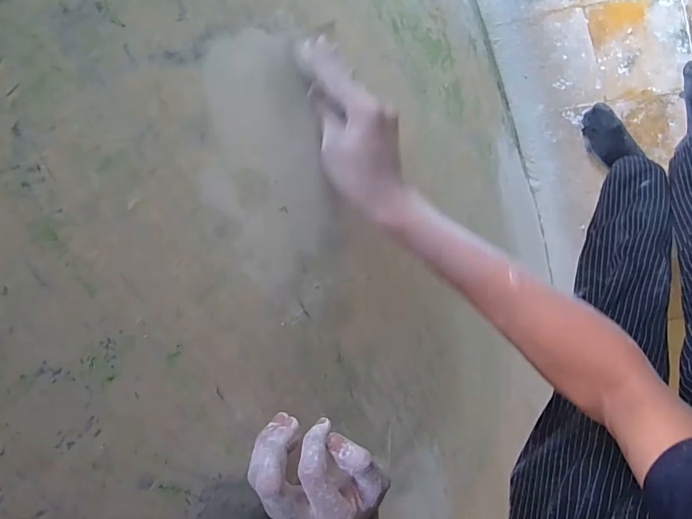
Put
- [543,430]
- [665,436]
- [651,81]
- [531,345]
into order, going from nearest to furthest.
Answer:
[665,436], [531,345], [543,430], [651,81]

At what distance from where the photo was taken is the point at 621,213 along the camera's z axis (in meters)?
0.817

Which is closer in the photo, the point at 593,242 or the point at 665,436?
the point at 665,436

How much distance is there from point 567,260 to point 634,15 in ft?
1.954

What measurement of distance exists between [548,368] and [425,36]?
1.543 feet

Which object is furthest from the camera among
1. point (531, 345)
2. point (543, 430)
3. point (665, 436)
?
point (543, 430)

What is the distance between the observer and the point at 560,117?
0.923 m

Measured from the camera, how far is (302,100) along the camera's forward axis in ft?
1.287

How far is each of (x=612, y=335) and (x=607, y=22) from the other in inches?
28.72

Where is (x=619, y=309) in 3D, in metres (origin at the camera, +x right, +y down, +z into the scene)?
(0.421, 0.086, 0.676)

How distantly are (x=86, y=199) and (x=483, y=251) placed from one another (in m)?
0.283

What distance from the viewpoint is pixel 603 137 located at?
2.895 ft

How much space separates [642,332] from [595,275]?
0.573 ft

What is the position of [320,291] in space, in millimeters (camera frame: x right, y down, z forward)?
(-21, 26, 403)

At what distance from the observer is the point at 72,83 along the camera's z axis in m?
0.226

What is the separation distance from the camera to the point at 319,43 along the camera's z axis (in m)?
0.405

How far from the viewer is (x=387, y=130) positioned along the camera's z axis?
38.5cm

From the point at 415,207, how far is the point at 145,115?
218mm

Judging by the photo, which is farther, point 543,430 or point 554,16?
point 554,16

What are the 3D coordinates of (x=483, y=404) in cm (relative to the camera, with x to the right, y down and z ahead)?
(20.0, 21.5, 68.2)

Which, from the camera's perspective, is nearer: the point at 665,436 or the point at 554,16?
the point at 665,436

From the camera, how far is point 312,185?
397mm

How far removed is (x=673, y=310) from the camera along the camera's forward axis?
675mm
